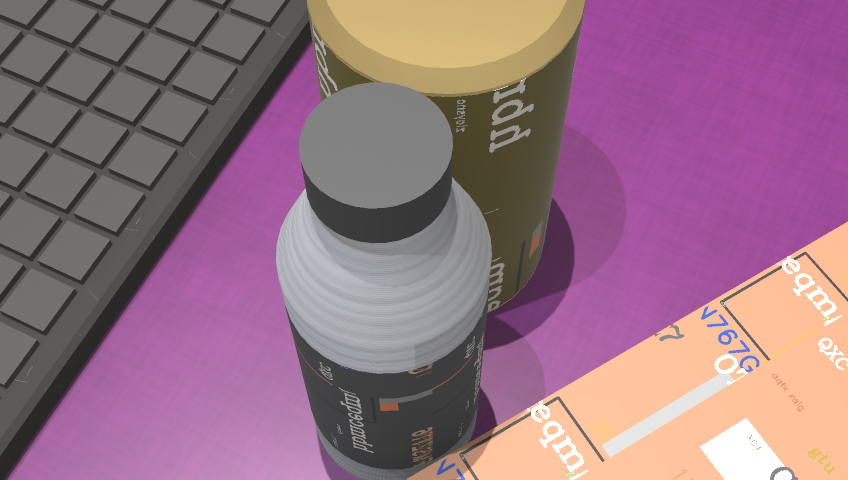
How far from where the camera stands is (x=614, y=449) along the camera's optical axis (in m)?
0.306

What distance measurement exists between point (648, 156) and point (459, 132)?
140mm

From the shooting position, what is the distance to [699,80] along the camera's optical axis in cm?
39.6

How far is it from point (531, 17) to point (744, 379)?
130 millimetres

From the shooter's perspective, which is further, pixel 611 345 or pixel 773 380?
pixel 611 345

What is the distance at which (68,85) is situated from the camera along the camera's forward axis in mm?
375

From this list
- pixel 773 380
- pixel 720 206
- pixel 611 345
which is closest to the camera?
pixel 773 380

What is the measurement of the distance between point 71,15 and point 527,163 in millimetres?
195

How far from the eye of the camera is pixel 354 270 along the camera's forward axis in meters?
0.228

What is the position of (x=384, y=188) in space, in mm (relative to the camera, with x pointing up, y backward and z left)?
(10, -211, 7)

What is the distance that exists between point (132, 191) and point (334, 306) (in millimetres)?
142

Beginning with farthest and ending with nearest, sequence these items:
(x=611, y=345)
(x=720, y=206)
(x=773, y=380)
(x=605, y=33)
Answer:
(x=605, y=33) > (x=720, y=206) > (x=611, y=345) > (x=773, y=380)

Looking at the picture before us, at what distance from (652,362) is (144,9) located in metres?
0.214

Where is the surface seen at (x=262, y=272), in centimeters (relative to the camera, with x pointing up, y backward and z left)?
(-1.0, -35.7, 5.2)

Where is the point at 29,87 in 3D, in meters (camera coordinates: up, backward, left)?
(0.051, -0.374, 0.133)

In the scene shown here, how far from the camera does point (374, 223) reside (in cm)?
21.3

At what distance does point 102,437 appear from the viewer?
329 mm

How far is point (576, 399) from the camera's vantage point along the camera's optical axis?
0.314 m

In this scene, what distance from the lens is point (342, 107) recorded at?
0.220 m

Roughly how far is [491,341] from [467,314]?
101 millimetres

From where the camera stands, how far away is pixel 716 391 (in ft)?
1.033

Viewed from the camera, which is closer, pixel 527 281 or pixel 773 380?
pixel 773 380

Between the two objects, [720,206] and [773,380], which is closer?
[773,380]
